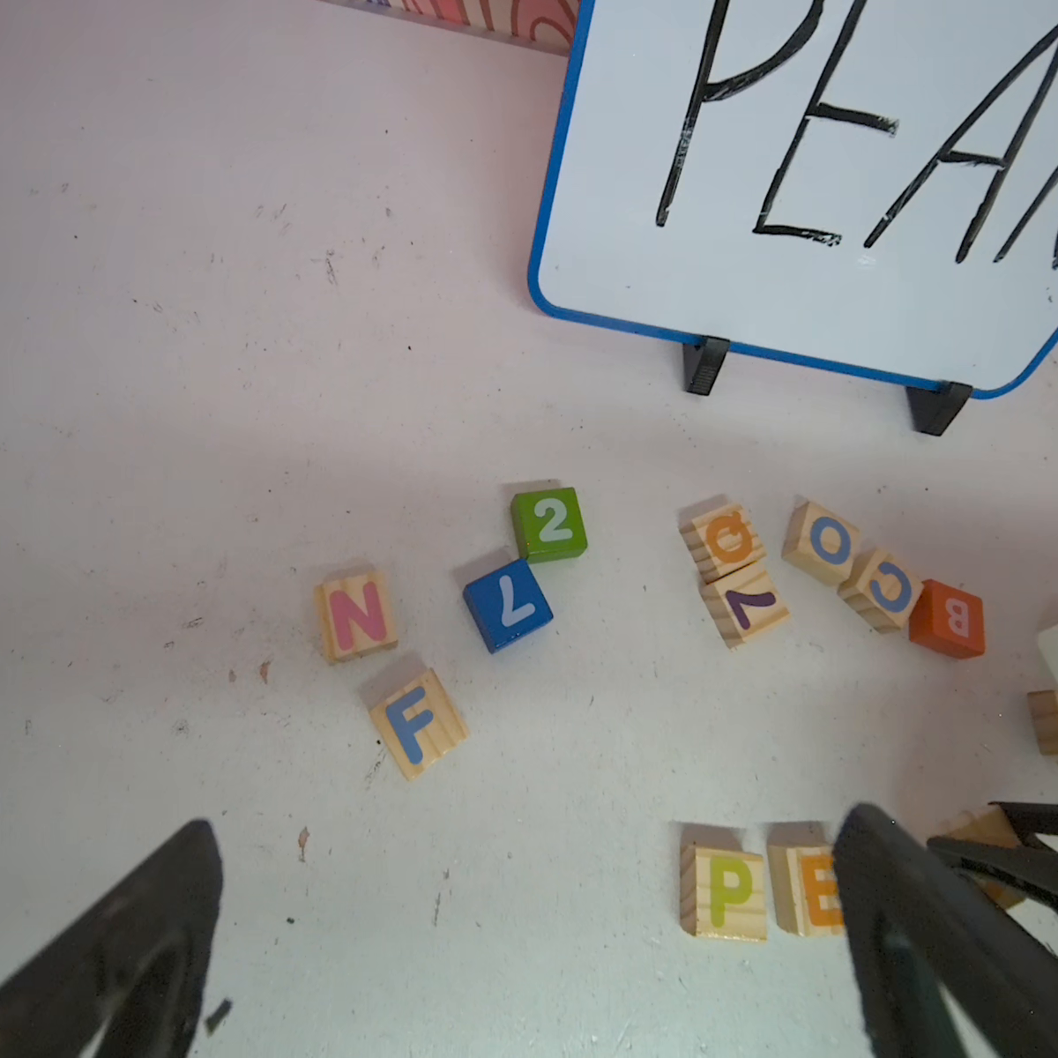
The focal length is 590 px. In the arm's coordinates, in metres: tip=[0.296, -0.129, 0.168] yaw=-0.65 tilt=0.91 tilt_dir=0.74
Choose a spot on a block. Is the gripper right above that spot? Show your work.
Block: pixel (722, 879)
Going straight down, the gripper lands at: (414, 825)
Gap right in the image ≈ 0.122 m
Gap up in the image ≈ -0.019 m
Image right, in the arm's axes = (cos(yaw), sin(yaw)) = (cos(-0.65), sin(-0.65)) = (0.796, -0.605)
Image up, in the arm's axes = (-sin(yaw), cos(yaw)) = (0.605, 0.796)
Move = gap right × image right + gap up × image up = 0.122 × (0.796, -0.605) + (-0.019) × (0.605, 0.796) = (0.086, -0.089) m
Goal = tip + move = (0.296, -0.129) + (0.086, -0.089) = (0.382, -0.218) m
Length of the move = √(0.086² + (-0.089)²) = 0.124 m
Lined up (within 0.02 m)? 0.124 ≥ 0.02, so no
